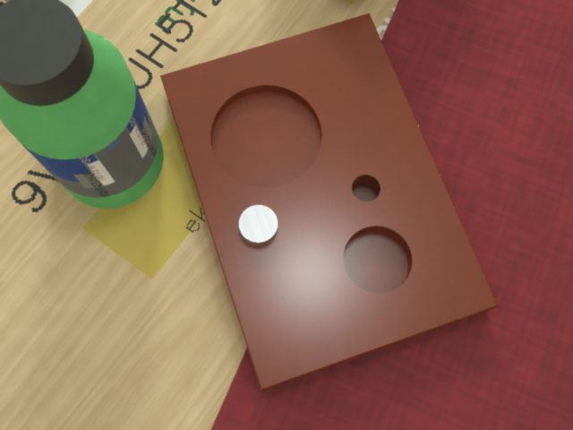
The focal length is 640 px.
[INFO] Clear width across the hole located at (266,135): 4.5 centimeters
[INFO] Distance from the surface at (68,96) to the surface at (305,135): 10.4 centimeters
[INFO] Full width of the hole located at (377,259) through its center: 2.7 centimeters
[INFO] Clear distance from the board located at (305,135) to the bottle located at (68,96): 0.8 centimeters
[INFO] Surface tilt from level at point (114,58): 62 deg
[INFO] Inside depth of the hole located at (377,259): 0.8 centimeters
